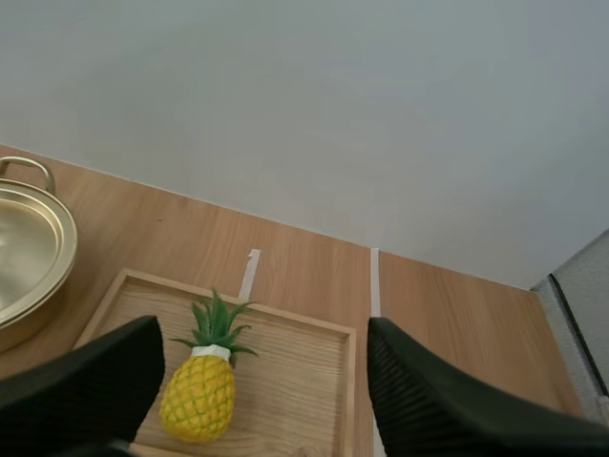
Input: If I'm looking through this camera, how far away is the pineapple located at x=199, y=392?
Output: Approximately 28.6 cm.
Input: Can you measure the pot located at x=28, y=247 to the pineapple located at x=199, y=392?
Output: About 19.9 cm apart.
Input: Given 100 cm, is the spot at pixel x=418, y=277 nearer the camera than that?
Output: yes
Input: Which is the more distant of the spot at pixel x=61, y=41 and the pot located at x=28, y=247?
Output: The more distant is the spot at pixel x=61, y=41.
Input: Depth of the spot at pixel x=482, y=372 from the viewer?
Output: About 44.5 cm.
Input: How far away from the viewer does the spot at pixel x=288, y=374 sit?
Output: Depth: 37.3 cm.
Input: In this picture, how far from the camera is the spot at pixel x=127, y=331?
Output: It's roughly 9.7 cm from the lens.
